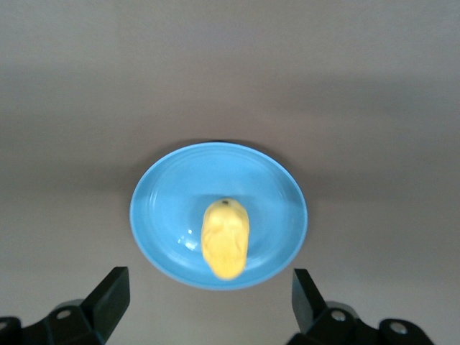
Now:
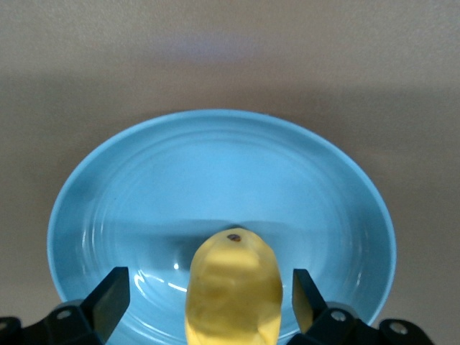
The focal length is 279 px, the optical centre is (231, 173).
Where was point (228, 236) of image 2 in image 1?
[222, 202]
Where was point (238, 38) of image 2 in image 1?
[224, 105]
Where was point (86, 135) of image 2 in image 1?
[148, 152]
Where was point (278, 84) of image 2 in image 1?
[245, 125]
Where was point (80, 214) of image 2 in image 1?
[145, 193]
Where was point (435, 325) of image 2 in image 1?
[341, 251]
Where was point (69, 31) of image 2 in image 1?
[142, 103]
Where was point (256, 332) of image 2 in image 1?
[237, 245]
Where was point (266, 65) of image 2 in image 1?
[239, 117]
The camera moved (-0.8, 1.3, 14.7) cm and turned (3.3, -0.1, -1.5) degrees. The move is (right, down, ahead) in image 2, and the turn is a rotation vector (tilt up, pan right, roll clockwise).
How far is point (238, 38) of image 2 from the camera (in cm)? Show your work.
In image 1: (224, 105)
Lens distortion: small
Without the rotation = (224, 105) rotated by (-3.3, 0.1, 1.5) degrees = (226, 122)
Disparity in y = 122 - 38 = 84 px
Pixels from centre = 122 - 173 = -51 px
Depth = (focal length × move down - pixels from centre × move ahead) / disparity = (279 × 1.3 - (-51) × 14.7) / 84 = (362.7 - (-749.7)) / 84 = 1112.4 / 84 = 13.2 cm
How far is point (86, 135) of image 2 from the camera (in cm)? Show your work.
In image 1: (148, 152)
Lens distortion: small
Without the rotation = (148, 152) rotated by (-3.3, 0.1, 1.5) degrees = (149, 166)
Disparity in x = 149 - 86 = 63 px
Pixels from centre = 149 - 231 = -82 px
Depth = (focal length × move right - pixels from centre × move ahead) / disparity = (279 × (-0.8) - (-82) × 14.7) / 63 = (-223.2 - (-1205.4)) / 63 = 982.2 / 63 = 15.6 cm
